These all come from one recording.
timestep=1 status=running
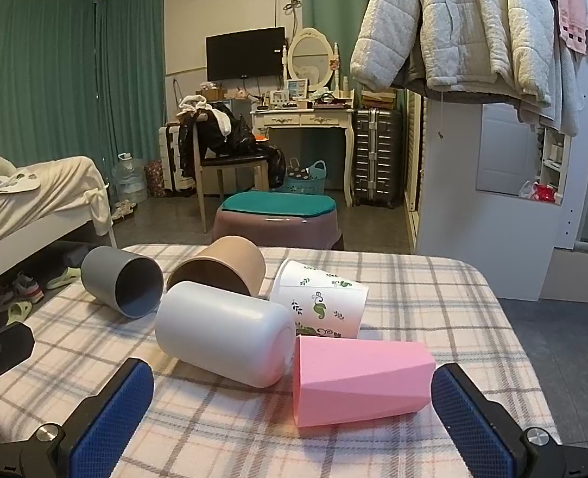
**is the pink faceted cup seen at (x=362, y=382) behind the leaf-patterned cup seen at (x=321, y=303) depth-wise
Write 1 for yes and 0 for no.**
0

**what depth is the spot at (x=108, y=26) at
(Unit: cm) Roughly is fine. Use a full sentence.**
From the lens, the spot at (x=108, y=26) is about 285cm away.

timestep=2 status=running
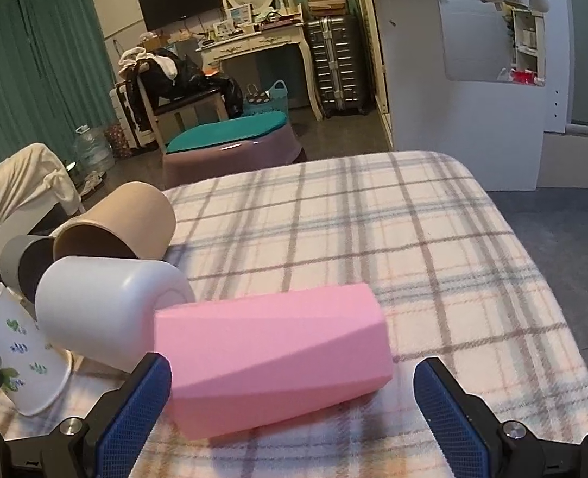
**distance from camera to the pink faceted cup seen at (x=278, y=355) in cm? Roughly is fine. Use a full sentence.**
The estimated depth of the pink faceted cup seen at (x=278, y=355) from the camera is 12cm.

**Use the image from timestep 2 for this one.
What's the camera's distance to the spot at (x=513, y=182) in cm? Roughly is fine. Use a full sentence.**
The distance from the camera to the spot at (x=513, y=182) is 113cm.

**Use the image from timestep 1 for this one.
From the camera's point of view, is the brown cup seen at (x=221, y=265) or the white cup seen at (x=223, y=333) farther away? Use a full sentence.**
Looking at the white cup seen at (x=223, y=333) and the brown cup seen at (x=221, y=265), the one further back is the brown cup.

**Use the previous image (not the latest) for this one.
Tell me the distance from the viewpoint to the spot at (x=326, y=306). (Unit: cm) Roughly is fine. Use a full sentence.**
Measured from the camera, the spot at (x=326, y=306) is 29cm away.

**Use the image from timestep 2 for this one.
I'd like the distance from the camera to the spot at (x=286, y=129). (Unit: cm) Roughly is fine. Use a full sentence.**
The distance between the lens and the spot at (x=286, y=129) is 74cm.

